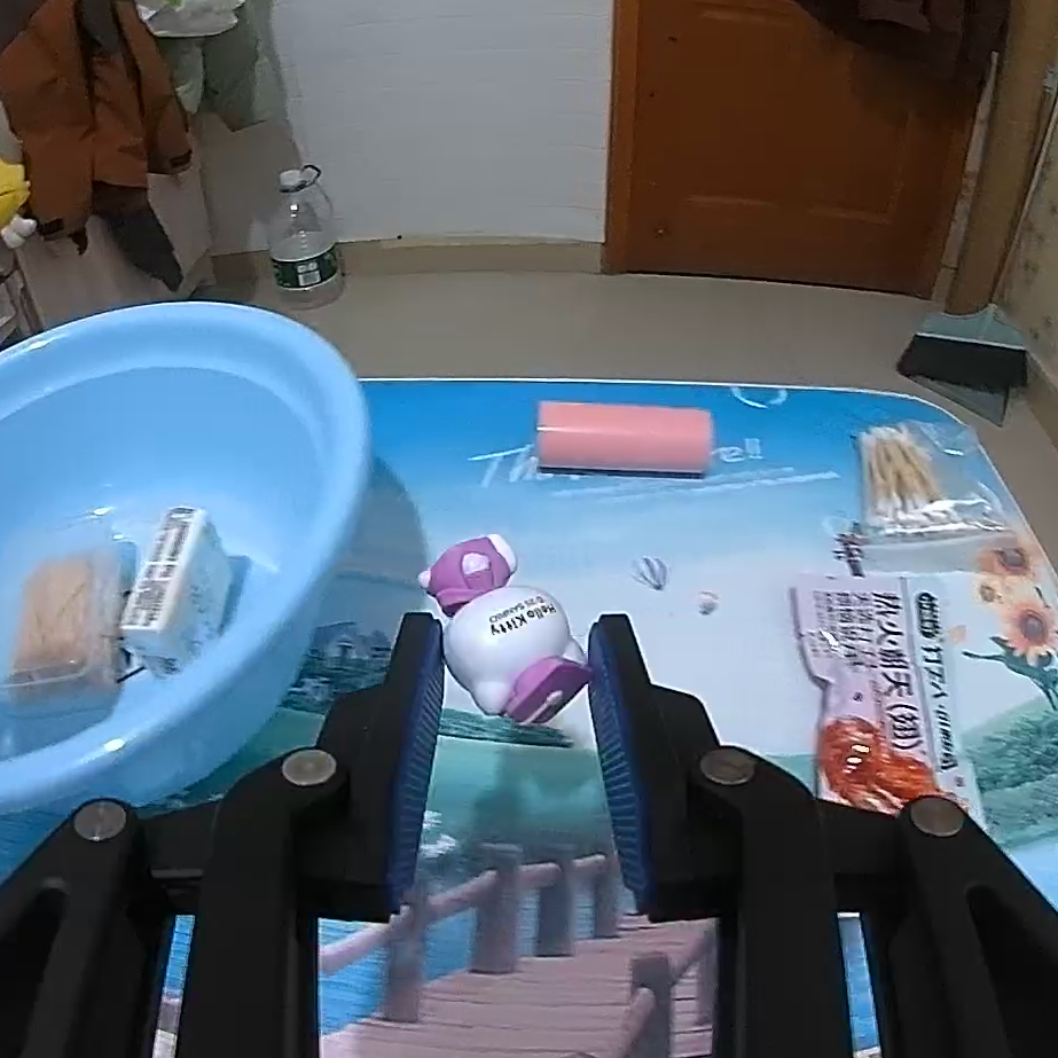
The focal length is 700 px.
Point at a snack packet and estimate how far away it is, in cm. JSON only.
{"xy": [890, 684], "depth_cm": 24.3}
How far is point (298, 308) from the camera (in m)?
1.566
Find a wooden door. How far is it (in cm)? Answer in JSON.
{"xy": [788, 17], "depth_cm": 120.7}
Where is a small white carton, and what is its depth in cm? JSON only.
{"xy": [179, 587], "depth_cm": 23.4}
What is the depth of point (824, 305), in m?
1.565
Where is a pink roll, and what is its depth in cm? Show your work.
Position in the image: (626, 440)
Opposite edges: (536, 436), (714, 443)
Apparent span = √((714 − 536)² + (443 − 436)²) = 178 px
True span ≈ 8.8 cm
Distance from the camera = focal length × true span ÷ apparent span = 700 × 8.8 ÷ 178 = 34.6 cm
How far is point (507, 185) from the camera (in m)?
1.547
